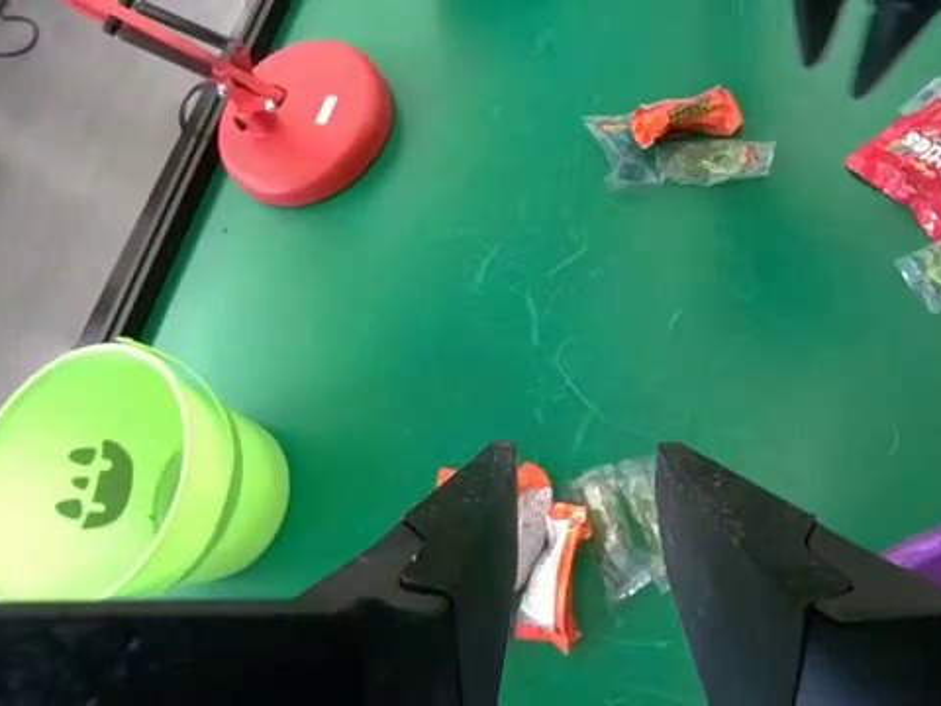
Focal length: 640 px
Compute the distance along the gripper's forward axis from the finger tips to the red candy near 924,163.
Around 308mm.

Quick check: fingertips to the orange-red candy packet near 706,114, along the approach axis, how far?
Around 368mm.

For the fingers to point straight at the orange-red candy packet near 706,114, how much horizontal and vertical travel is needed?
Right 109mm and up 65mm.

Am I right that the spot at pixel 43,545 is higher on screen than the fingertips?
No.

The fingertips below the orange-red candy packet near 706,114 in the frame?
Yes.

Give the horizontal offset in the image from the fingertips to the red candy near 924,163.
Right 230mm.

